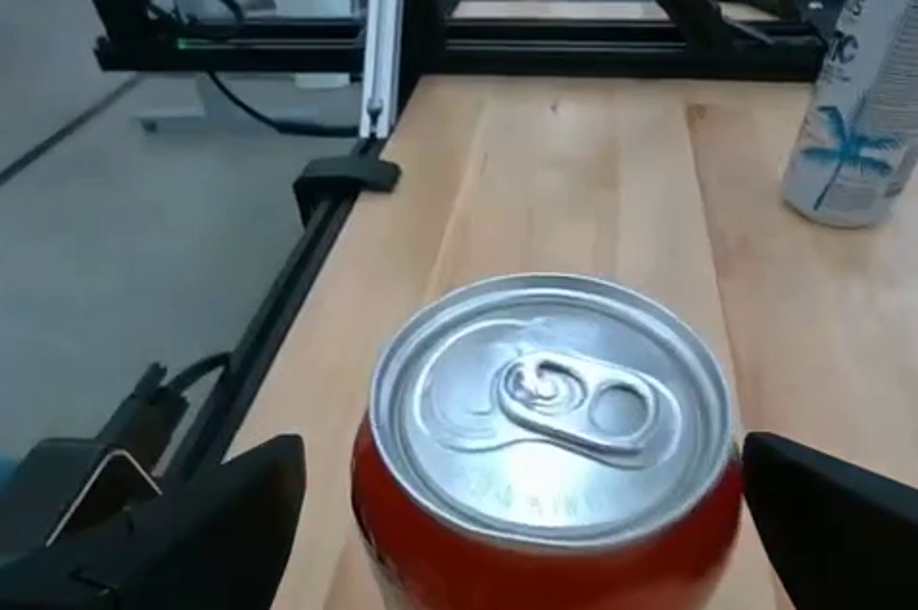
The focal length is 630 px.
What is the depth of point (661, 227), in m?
0.33
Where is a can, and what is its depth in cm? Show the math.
Pixel: (546, 467)
Edge pixels: (352, 482), (740, 482)
Size in pixels = 740 − 352 = 388 px
True size ≈ 5.6 cm
Distance = focal length × true size ÷ size in pixels = 630 × 5.6 ÷ 388 = 9.1 cm
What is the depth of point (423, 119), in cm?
43.8
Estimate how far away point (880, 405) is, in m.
0.24
